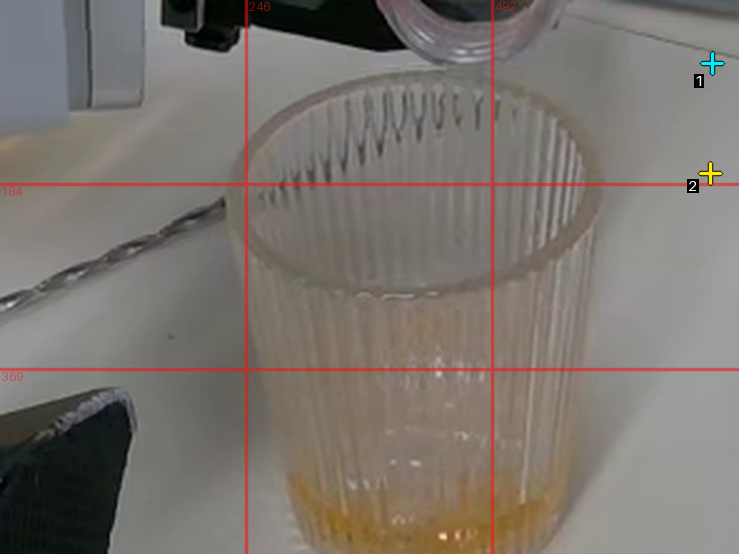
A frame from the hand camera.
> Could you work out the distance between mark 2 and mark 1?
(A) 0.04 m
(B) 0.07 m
B
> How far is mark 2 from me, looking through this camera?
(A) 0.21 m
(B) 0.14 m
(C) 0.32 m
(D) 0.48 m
C
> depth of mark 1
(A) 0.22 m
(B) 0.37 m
B
